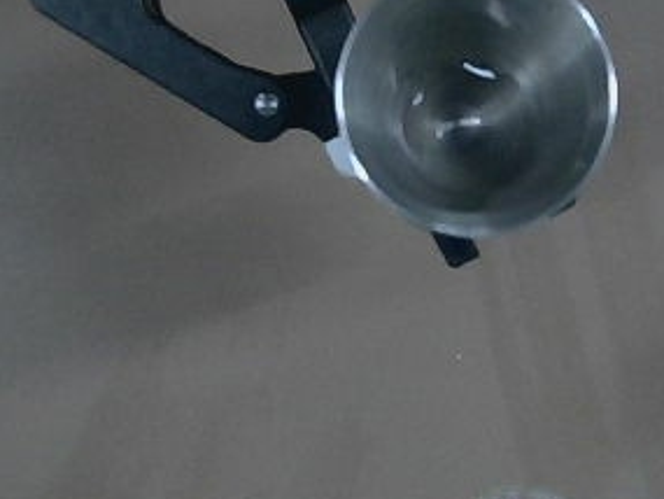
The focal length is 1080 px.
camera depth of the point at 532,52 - 19.3 centimetres
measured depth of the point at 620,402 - 35.9 centimetres
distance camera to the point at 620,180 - 38.6 centimetres
